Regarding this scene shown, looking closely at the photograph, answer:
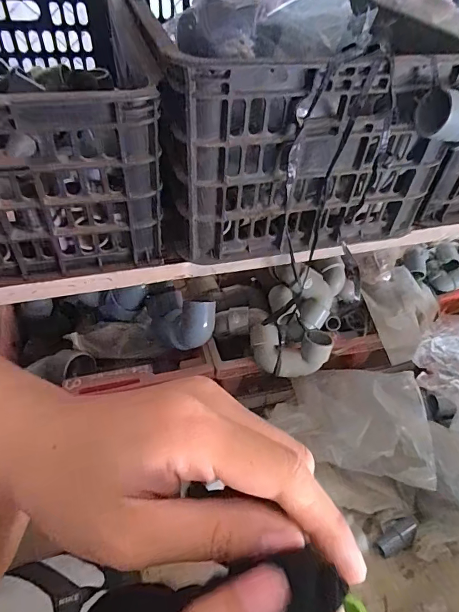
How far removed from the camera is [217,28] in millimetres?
377

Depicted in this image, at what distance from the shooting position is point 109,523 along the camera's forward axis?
13.3cm

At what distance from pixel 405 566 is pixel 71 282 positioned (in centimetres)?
62.7

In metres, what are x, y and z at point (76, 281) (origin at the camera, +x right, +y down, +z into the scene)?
(-0.163, -0.026, 0.436)

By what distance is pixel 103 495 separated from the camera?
5.23 inches

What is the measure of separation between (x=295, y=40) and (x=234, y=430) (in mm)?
382

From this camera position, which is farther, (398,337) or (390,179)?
(398,337)

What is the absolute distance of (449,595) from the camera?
58.6 centimetres

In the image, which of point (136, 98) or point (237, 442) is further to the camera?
point (136, 98)

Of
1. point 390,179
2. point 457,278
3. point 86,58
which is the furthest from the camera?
point 457,278

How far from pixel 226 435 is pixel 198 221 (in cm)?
31.5

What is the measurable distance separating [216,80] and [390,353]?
1.829 feet

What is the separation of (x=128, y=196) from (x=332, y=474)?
1.639ft

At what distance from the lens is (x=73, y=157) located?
35.6cm

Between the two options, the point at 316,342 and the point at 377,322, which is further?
the point at 377,322

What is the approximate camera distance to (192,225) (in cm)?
42.3

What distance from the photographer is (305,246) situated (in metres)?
0.490

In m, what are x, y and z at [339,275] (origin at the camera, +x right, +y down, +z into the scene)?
(0.195, -0.053, 0.719)

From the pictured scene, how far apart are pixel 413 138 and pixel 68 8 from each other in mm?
528

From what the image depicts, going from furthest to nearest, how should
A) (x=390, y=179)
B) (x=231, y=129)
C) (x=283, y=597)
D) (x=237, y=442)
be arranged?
(x=390, y=179) > (x=231, y=129) > (x=237, y=442) > (x=283, y=597)

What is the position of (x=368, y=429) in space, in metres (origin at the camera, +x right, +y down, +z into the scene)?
(0.218, 0.194, 0.631)

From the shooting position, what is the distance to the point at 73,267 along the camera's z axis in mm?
443

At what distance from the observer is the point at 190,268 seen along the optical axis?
467mm
